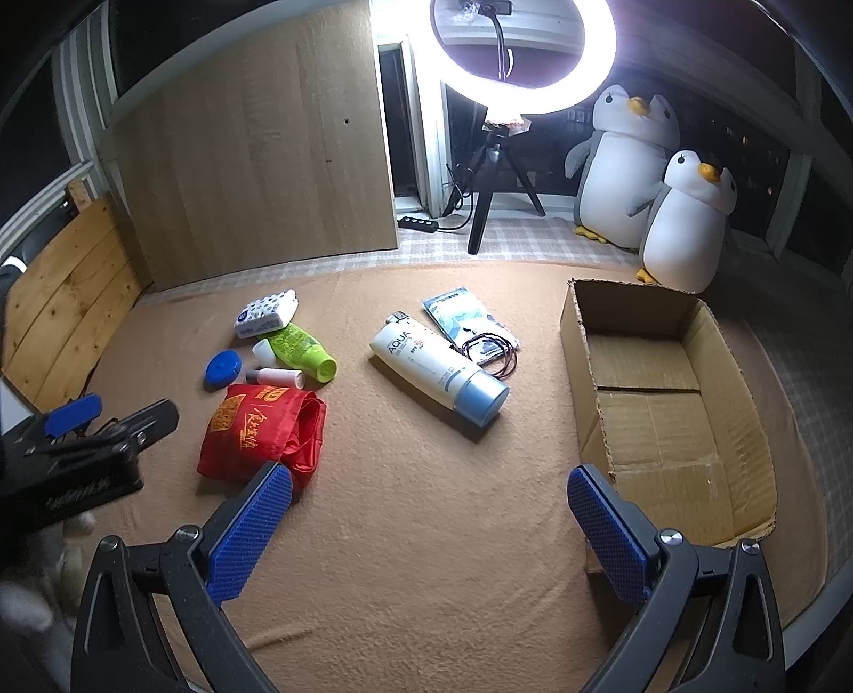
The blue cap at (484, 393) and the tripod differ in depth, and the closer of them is the blue cap.
